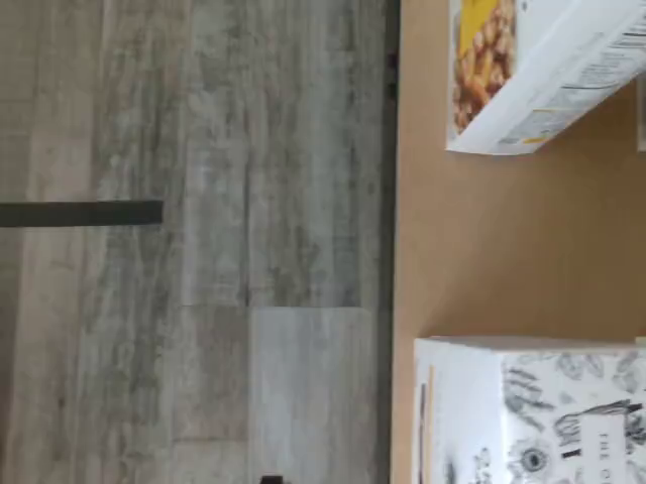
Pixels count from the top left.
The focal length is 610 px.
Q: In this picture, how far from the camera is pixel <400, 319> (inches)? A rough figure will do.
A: Roughly 15 inches from the viewpoint.
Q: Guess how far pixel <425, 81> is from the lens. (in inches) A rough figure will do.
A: Its depth is about 16 inches.
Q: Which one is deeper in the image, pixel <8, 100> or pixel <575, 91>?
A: Pixel <8, 100> is the farther one.
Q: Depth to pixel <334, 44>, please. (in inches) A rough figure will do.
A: About 19 inches from the camera.
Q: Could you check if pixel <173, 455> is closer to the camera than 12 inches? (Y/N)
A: N.
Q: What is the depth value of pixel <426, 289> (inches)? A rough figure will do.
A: I'd estimate 15 inches.
